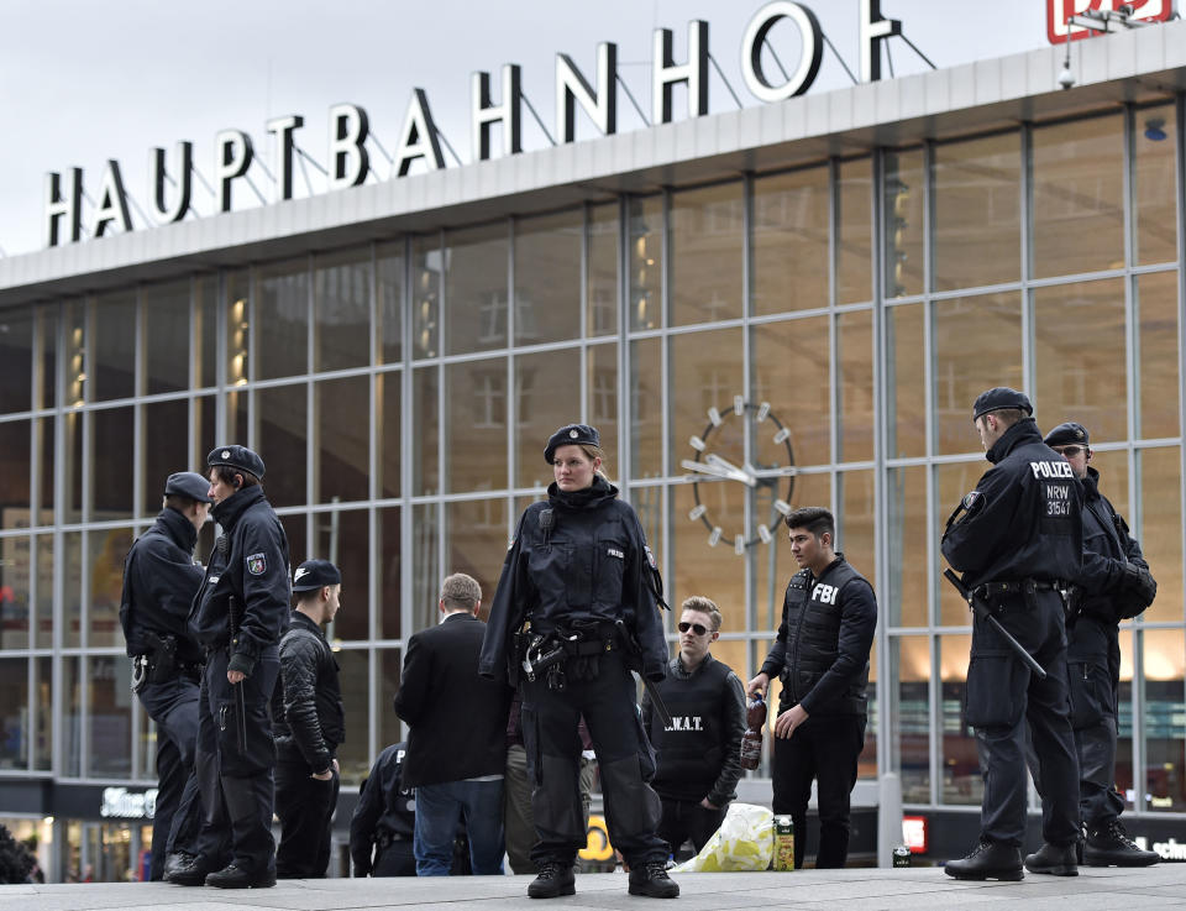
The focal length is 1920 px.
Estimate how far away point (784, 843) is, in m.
9.992
